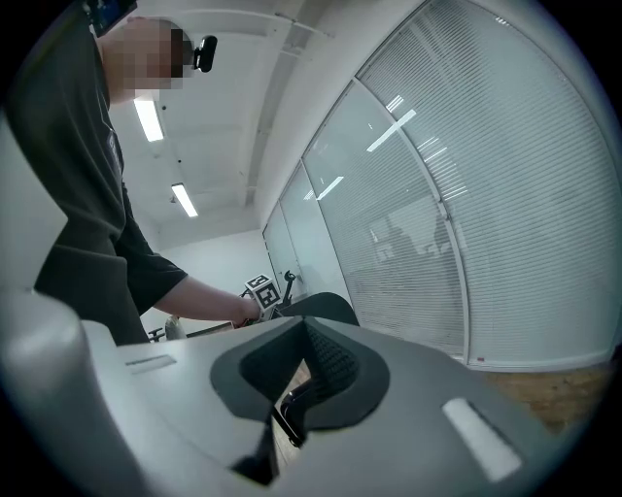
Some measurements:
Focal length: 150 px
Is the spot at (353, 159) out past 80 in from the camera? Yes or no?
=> no
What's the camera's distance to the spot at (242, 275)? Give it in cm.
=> Around 384.3 cm.
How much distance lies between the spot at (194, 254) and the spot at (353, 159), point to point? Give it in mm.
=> My estimate is 4268 mm.
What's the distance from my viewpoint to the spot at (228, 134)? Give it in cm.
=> Approximately 201.0 cm.
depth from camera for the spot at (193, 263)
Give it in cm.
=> 334.9 cm or so.
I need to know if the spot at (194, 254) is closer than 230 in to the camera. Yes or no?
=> yes
